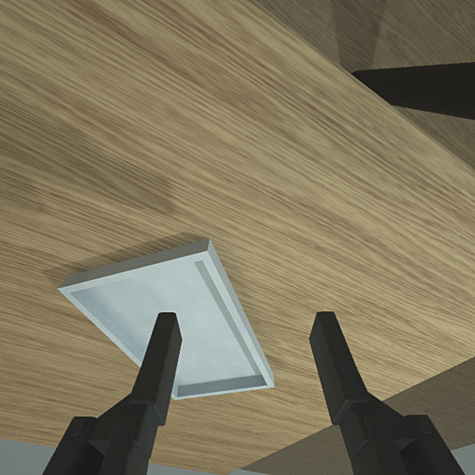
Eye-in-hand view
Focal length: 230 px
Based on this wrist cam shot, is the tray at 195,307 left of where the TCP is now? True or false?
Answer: True.
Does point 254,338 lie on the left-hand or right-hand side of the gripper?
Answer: Right.
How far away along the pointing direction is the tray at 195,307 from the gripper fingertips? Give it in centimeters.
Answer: 7.8 centimeters.
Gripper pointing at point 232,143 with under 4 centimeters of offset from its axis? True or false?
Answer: False.
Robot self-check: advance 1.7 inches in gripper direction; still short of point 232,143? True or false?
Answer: True.
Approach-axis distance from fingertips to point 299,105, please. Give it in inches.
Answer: 3.2 inches.
